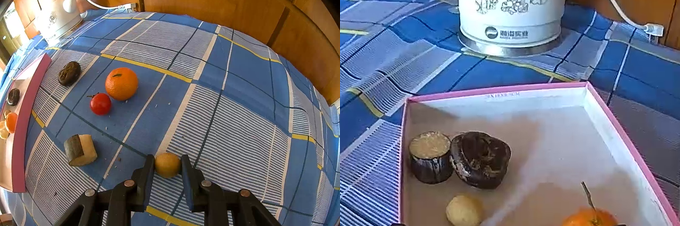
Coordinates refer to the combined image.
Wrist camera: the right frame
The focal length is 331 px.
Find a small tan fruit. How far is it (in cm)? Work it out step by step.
Location: (463, 210)
Opposite edges: (448, 203), (481, 220)
Size in pixels = √((481 - 448)² + (220 - 203)²) = 37 px
Actual size ≈ 2.6 cm
Depth = focal length · actual size / size in pixels = 331 · 2.6 / 37 = 23.3 cm
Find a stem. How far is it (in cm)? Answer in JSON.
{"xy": [589, 198], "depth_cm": 25.9}
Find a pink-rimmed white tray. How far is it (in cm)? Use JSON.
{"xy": [640, 168], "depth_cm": 25.2}
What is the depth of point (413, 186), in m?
0.259
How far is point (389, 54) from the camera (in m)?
0.416
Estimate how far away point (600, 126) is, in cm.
31.3
